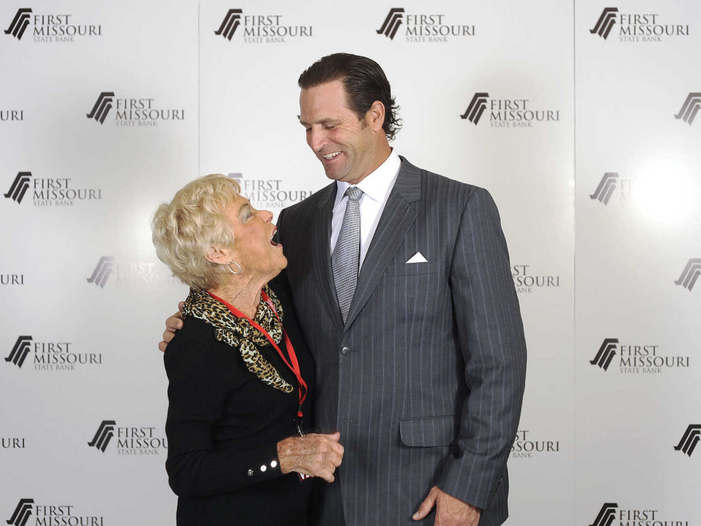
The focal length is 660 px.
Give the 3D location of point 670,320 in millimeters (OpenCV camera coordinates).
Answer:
(1618, 290, 3349)

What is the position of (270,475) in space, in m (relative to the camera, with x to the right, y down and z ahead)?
(-0.20, 0.52, 1.62)

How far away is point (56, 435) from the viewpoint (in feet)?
11.3

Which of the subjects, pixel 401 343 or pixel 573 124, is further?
pixel 573 124

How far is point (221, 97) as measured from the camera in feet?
11.2

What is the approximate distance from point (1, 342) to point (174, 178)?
1246mm

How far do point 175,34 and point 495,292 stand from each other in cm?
243

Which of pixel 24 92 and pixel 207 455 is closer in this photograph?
pixel 207 455

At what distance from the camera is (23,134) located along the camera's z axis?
3.44 metres

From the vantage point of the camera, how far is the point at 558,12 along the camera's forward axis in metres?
3.34

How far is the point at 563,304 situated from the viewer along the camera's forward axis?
132 inches

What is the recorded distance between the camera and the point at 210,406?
167cm

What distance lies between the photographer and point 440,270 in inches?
71.4

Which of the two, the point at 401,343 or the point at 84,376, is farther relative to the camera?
the point at 84,376

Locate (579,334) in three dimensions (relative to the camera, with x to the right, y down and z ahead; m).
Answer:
(1.16, 0.36, 3.36)

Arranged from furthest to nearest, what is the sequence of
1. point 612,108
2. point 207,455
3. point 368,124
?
point 612,108, point 368,124, point 207,455

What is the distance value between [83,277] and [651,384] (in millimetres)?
2967

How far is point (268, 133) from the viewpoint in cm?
341

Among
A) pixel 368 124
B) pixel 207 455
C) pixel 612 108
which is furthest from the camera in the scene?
pixel 612 108

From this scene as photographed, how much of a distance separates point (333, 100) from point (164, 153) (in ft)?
5.56

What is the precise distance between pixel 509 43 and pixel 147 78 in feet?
6.10

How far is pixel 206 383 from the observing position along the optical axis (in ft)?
5.46

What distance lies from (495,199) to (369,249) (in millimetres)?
1640
